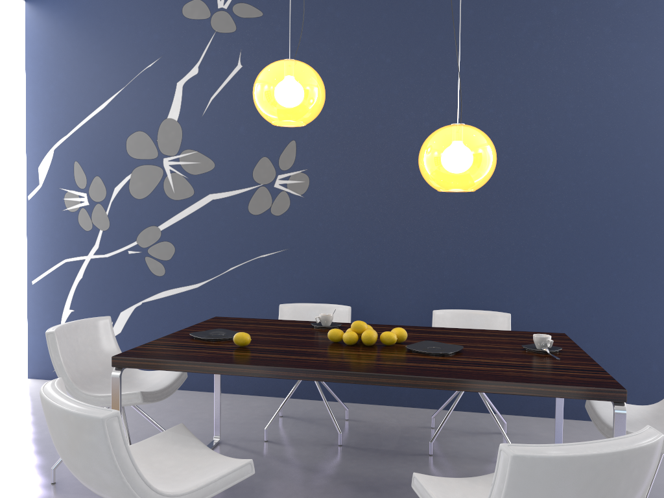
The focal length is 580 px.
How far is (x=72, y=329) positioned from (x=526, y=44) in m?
3.49

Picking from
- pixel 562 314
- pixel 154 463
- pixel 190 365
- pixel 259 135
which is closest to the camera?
pixel 154 463

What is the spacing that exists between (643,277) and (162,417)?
3471mm

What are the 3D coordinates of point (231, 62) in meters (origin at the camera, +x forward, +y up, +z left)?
(4.49, 1.46, 0.79)

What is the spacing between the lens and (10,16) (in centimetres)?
508

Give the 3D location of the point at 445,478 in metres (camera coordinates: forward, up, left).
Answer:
(1.98, -0.79, -0.39)

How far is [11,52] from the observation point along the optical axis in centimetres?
509

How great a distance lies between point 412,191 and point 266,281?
1.33m

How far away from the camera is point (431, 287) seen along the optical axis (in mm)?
4247

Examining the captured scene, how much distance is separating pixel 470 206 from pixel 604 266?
3.30 feet

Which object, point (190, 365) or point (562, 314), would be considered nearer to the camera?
point (190, 365)

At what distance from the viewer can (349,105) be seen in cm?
432

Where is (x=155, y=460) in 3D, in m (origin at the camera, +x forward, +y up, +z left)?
(2.17, -0.80, 0.67)

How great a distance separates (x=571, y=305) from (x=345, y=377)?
2431mm

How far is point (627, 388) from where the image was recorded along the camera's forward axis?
4.00m

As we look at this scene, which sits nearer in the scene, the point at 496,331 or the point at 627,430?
the point at 627,430

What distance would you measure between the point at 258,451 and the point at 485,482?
1.79m

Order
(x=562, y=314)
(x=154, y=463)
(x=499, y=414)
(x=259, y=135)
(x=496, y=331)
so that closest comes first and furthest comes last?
(x=154, y=463) < (x=496, y=331) < (x=499, y=414) < (x=562, y=314) < (x=259, y=135)

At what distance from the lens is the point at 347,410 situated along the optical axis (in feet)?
13.1

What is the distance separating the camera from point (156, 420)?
396cm

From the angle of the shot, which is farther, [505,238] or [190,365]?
[505,238]

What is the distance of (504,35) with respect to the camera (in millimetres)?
4081

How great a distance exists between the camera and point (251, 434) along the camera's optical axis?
12.2ft
